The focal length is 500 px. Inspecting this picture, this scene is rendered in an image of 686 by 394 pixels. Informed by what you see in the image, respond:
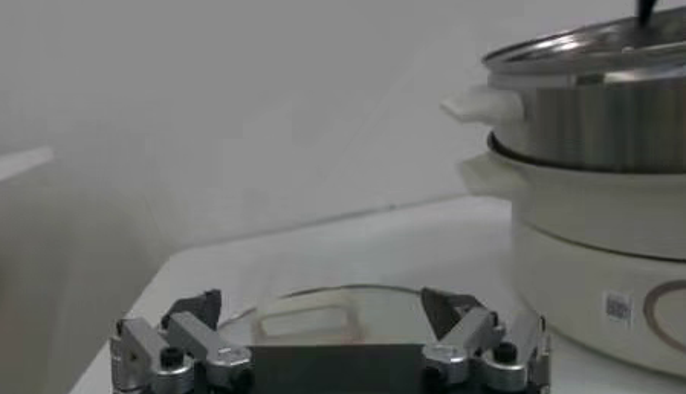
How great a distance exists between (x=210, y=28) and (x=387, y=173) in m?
0.334

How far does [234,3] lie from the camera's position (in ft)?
2.256

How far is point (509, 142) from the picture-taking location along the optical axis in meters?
0.400

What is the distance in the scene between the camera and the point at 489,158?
42.9 cm

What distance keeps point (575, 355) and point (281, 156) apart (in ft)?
1.571

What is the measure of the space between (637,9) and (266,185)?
50.6cm

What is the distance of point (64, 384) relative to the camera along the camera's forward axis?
858mm

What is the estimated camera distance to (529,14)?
0.698m

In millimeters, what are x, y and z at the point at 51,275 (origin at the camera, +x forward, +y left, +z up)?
(799, 489, -132)

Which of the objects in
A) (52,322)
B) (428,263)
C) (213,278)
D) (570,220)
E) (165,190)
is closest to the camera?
(570,220)

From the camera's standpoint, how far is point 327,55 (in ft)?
2.328

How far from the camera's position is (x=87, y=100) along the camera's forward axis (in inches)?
28.38

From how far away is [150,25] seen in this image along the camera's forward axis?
69.3 cm

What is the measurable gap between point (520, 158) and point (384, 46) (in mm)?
378

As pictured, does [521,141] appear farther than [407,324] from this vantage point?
No

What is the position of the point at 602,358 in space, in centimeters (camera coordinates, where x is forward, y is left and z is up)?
(38.6, -18.8, -11.7)

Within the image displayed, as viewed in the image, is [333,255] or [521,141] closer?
[521,141]

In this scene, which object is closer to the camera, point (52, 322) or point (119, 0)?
point (119, 0)

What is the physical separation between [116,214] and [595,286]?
26.50 inches

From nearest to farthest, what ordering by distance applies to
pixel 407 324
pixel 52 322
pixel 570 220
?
pixel 570 220 → pixel 407 324 → pixel 52 322

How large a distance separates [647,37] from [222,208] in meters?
0.577

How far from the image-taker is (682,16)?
50.2 cm

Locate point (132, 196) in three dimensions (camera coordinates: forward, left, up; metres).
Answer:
(0.763, 0.333, 0.001)
